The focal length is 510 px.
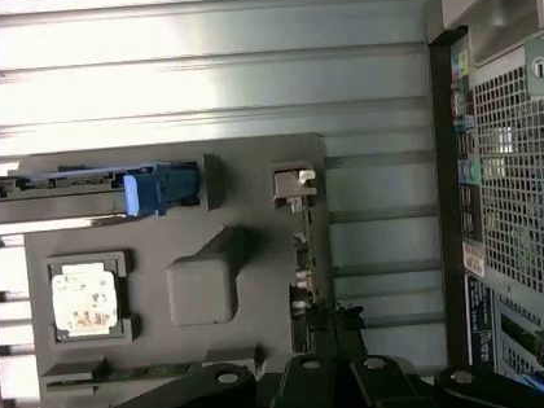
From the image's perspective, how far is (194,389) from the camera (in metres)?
0.100

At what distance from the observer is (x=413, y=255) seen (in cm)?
36.9

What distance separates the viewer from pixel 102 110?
37.2cm

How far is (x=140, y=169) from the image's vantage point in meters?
0.233

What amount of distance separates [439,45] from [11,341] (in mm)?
374

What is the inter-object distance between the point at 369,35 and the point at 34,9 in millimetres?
242

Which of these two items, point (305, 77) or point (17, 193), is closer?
point (17, 193)

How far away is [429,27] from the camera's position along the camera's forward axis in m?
0.336

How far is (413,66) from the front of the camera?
355mm

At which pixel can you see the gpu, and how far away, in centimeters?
[302, 267], 29.8 centimeters

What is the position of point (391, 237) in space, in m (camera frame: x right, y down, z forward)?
(0.087, 0.024, 0.368)

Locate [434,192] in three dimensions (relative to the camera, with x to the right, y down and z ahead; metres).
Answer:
(0.118, -0.009, 0.363)

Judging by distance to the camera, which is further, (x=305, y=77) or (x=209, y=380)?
(x=305, y=77)

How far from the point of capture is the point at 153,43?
365 millimetres

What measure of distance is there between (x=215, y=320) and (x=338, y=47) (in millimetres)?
219

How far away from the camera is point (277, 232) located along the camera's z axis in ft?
1.209

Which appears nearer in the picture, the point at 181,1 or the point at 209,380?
the point at 209,380

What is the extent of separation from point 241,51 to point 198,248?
0.144m
